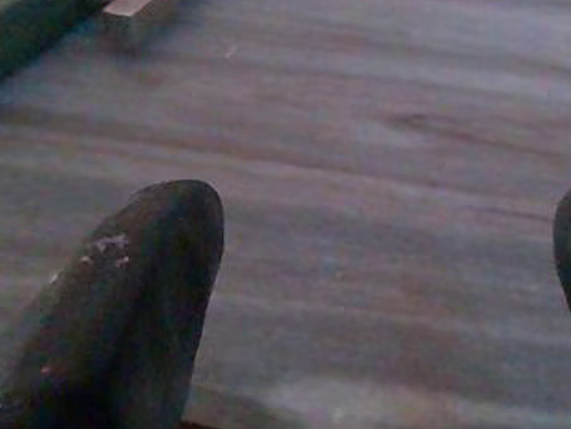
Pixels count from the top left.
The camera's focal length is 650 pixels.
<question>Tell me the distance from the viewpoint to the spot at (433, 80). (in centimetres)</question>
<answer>23.9</answer>
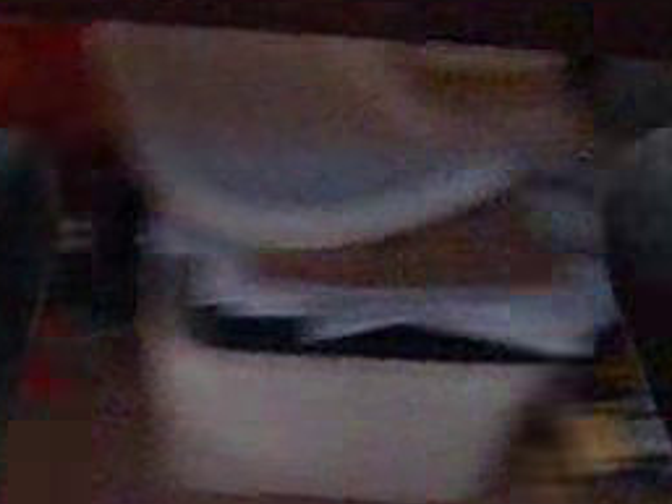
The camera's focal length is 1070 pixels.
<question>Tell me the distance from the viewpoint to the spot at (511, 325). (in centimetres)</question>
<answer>82.3</answer>
